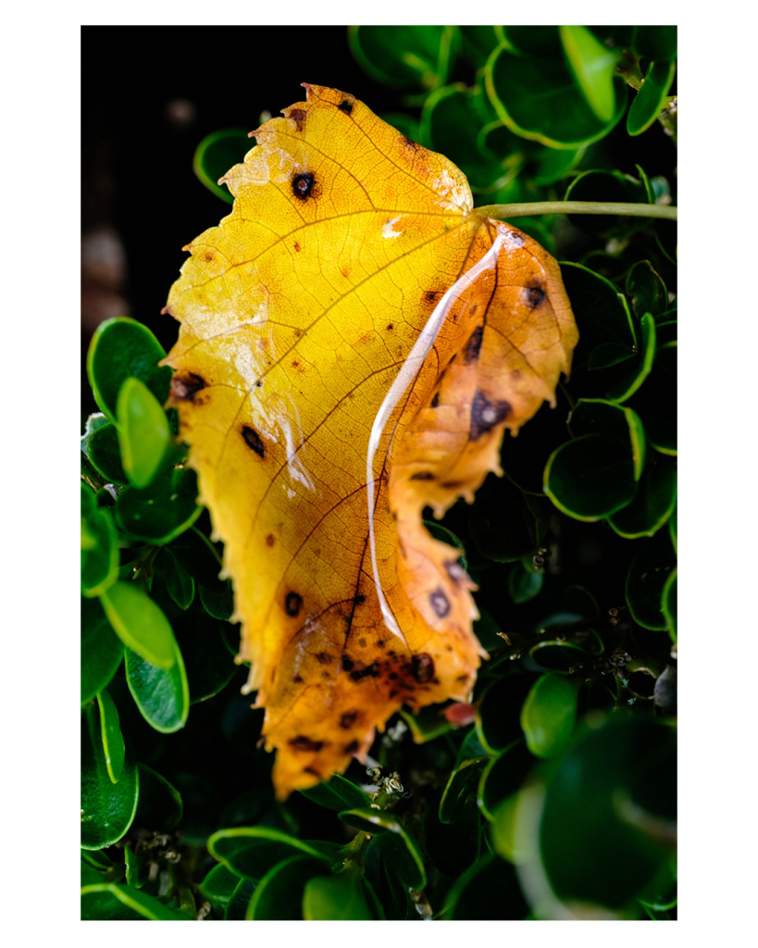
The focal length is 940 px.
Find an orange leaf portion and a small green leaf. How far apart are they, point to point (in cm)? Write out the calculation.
Orange leaf portion: at (354, 415), depth ≈ 11.2 cm
Small green leaf: at (101, 789), depth ≈ 11.5 cm
Gap in the image plane ≈ 5.5 cm
Depth gap = 11.5 - 11.2 = 0.3 cm
Distance = sqrt(gap in the image plane^2 + depth gap^2) = sqrt(5.5^2 + 0.3^2) = 5.5 cm
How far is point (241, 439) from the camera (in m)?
0.11
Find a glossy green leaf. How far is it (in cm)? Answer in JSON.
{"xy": [609, 814], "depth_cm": 9.0}
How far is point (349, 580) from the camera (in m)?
0.11
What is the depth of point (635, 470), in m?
0.10
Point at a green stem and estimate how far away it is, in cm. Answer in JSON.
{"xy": [577, 208], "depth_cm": 11.2}
